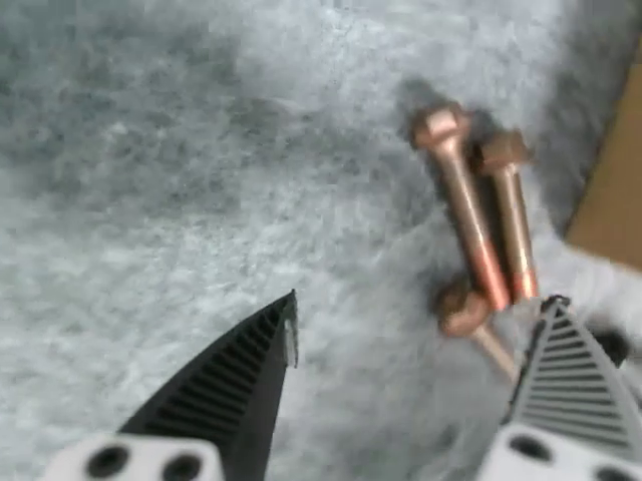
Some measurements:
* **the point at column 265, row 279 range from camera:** 15.0 centimetres
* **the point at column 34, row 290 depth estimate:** 13.7 centimetres
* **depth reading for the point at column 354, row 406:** 16.4 centimetres
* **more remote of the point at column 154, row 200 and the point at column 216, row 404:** The point at column 154, row 200
